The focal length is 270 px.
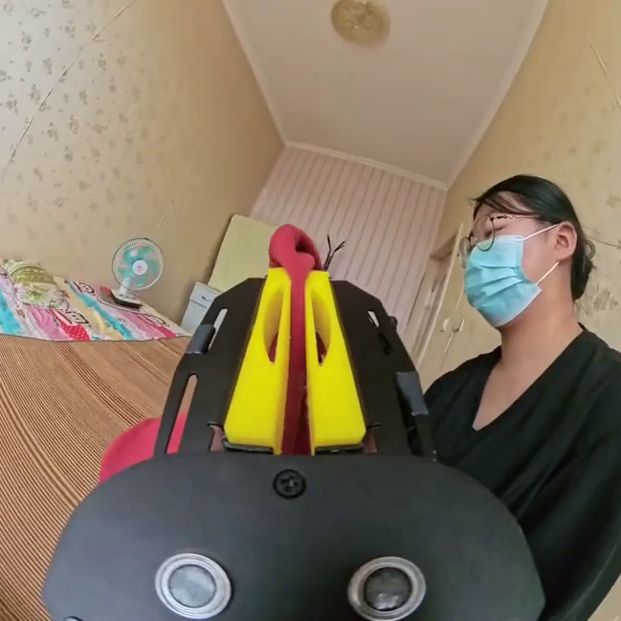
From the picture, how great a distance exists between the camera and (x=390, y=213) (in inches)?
138.63

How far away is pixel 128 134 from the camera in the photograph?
59.64 inches

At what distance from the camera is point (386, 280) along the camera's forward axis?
3.441 m

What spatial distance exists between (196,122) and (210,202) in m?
0.976

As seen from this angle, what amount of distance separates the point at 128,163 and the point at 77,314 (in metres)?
1.325

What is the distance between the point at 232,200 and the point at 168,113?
1.589m

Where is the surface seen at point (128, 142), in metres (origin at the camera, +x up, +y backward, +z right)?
(1.276, -1.551, -1.441)

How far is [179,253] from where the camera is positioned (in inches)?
107.59

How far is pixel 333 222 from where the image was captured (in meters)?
3.579

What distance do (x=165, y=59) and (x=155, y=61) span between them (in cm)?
11.6

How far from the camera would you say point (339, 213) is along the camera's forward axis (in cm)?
359.0

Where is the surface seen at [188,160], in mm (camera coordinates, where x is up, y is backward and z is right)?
(1481, -2270, -1242)

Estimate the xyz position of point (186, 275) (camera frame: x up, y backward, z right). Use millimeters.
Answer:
(393, -2985, -1478)

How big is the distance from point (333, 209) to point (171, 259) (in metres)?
2.250

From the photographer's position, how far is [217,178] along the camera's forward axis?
2.829m

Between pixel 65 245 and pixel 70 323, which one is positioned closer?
pixel 70 323

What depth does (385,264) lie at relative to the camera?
3.465 metres

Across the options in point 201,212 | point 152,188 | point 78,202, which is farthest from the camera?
point 201,212

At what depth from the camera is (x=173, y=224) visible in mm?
2474

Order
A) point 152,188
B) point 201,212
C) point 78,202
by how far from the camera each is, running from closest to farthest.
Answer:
point 78,202 → point 152,188 → point 201,212

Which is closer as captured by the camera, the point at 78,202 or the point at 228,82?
the point at 78,202

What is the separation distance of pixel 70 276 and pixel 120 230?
1.889ft

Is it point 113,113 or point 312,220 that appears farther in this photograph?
point 312,220
